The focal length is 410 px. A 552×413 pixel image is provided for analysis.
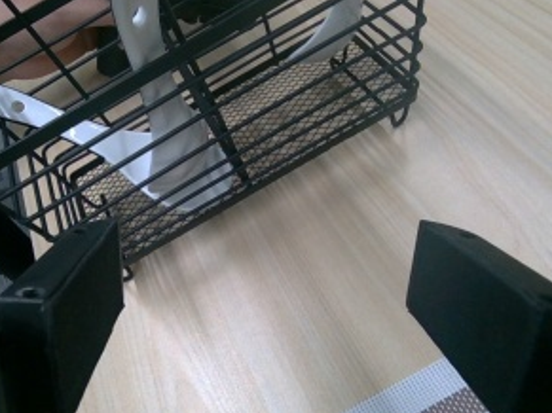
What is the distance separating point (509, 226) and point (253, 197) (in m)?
0.136

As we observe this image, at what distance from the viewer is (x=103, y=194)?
0.891 feet

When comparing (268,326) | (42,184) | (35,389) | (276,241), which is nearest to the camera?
(35,389)

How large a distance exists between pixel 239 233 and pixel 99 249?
0.168 metres

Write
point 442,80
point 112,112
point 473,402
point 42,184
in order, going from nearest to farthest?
point 473,402, point 442,80, point 42,184, point 112,112

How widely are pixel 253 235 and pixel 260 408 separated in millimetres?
93

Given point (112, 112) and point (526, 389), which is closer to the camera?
point (526, 389)

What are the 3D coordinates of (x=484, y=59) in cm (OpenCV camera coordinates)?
(12.7, -9.1, 27.2)

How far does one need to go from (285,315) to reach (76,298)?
161mm

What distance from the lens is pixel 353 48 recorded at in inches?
11.70

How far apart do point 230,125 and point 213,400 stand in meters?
0.174

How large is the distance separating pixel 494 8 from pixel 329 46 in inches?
5.48

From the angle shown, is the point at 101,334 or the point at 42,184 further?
the point at 42,184

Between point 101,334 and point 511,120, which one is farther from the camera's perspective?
point 511,120

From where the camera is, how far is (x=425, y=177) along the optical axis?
0.795 feet

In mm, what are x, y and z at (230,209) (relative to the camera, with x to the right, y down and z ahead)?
(-29, 2, 257)

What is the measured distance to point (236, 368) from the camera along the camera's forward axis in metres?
0.211

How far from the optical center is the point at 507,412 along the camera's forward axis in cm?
7.4

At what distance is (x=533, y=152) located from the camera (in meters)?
0.237

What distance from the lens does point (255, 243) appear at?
24.3 cm

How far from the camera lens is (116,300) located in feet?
0.294

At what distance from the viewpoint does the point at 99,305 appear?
0.079m

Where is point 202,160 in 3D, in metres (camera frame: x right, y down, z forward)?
(-0.036, -0.023, 0.198)
